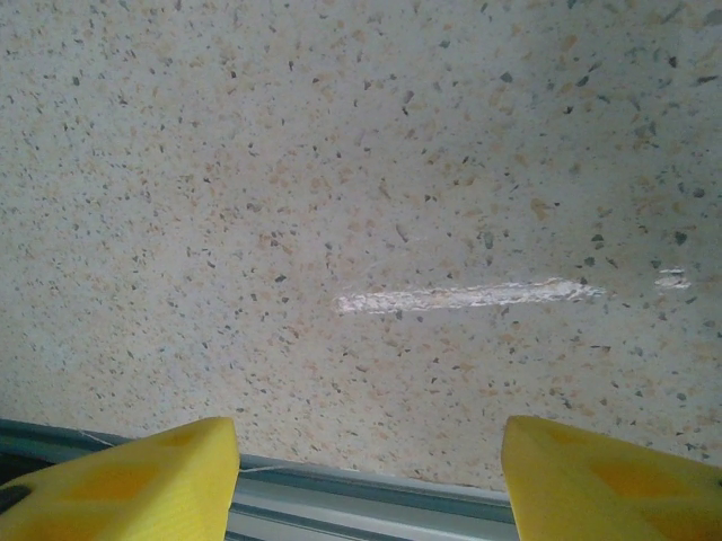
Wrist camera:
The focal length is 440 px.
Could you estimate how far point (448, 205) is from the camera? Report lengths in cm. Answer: roughly 12.9 centimeters
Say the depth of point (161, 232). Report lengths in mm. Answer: roughly 186 millimeters
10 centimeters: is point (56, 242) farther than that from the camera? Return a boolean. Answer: true
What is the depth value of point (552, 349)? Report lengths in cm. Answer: roughly 13.5 centimeters
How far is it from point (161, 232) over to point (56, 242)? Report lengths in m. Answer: roughly 0.080 meters
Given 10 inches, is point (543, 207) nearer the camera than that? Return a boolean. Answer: true
